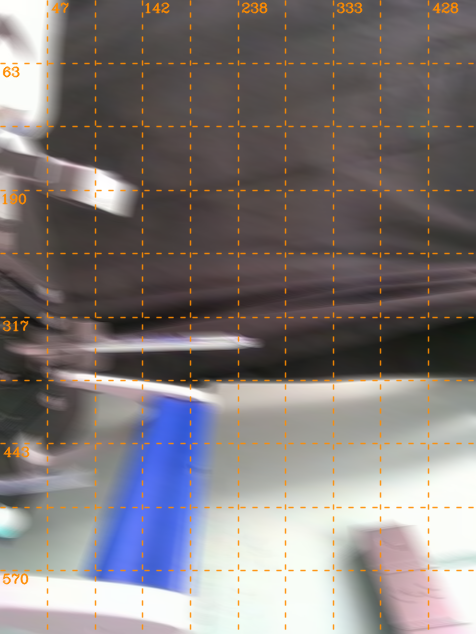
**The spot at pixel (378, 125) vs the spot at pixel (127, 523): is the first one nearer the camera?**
no

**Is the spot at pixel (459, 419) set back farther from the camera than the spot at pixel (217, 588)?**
yes

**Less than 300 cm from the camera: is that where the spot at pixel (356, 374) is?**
yes

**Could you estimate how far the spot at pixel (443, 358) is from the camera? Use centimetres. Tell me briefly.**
Approximately 115.8 cm.

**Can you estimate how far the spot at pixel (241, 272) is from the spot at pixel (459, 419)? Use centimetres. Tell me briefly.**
roughly 70.1 cm

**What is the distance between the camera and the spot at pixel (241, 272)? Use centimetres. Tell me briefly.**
111.4 cm.

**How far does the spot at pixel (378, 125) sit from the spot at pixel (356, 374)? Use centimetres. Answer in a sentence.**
The distance is about 72.6 cm.

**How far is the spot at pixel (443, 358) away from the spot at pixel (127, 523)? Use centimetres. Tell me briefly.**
111.3 cm

